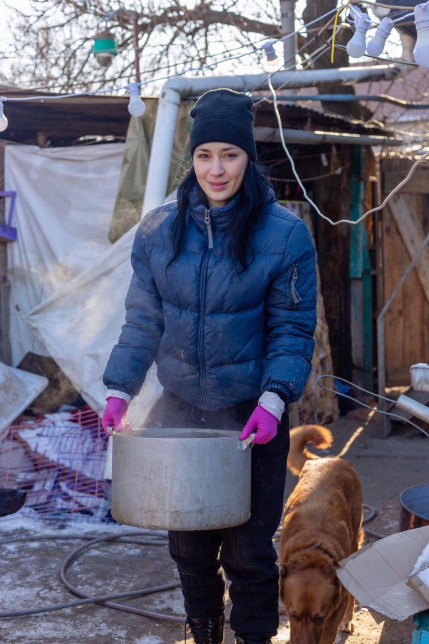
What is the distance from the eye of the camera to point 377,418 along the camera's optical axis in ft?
25.0

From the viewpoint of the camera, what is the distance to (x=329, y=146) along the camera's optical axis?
7.97m

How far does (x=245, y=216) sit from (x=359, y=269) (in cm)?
611

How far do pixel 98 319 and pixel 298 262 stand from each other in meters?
3.06

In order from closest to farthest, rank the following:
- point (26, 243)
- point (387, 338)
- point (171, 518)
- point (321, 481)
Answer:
point (171, 518), point (321, 481), point (26, 243), point (387, 338)

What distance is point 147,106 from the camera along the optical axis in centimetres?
537

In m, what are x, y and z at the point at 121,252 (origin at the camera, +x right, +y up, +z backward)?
(-0.70, 0.52, -5.29)

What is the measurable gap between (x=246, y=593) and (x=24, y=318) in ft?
11.6

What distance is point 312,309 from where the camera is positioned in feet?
8.23

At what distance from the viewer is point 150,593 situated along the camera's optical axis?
373 centimetres

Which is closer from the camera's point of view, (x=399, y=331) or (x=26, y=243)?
(x=26, y=243)

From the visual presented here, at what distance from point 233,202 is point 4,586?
2548 mm

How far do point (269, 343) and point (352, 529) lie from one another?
162 cm

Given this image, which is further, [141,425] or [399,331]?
[399,331]

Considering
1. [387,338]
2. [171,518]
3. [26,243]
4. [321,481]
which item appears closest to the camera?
[171,518]

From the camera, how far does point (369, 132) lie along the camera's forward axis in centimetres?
796

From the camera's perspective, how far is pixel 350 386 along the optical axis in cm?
802

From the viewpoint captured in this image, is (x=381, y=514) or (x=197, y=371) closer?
(x=197, y=371)

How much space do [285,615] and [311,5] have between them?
8494mm

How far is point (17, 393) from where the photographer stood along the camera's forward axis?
5.36 meters

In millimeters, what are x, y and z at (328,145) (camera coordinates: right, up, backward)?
(1289, 1992, -7945)

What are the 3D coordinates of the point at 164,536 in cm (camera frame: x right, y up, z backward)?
(-32, -140, -459)

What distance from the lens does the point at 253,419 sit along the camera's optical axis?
2.31 meters
